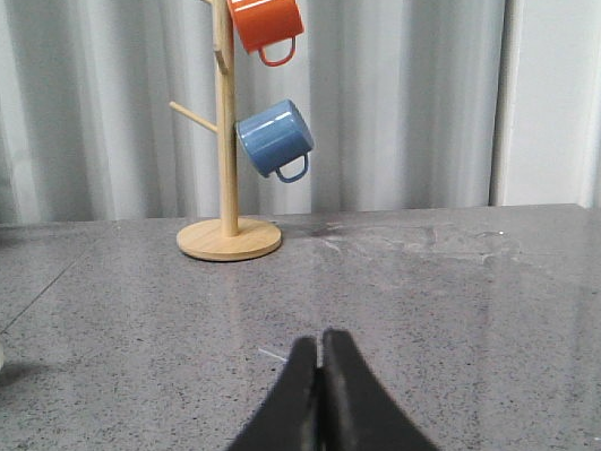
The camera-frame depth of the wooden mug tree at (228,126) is 60.9 cm.
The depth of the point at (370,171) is 80.0 cm.
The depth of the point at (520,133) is 76.8 cm.
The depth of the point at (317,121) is 77.0 cm.
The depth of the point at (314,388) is 9.0 cm.
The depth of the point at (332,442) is 9.2 cm.
